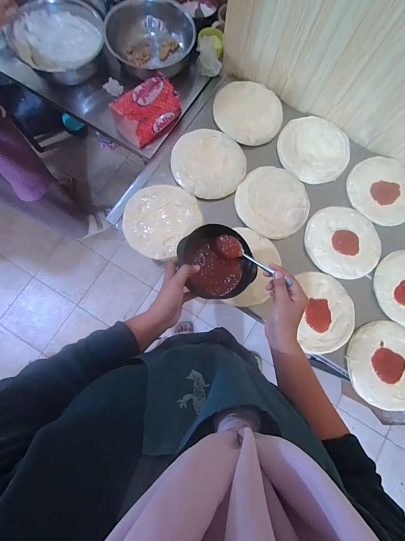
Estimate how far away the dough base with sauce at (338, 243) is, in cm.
64.3
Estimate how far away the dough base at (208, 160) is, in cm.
66.3
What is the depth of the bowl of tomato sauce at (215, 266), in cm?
46.2
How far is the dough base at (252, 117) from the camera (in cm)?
68.8
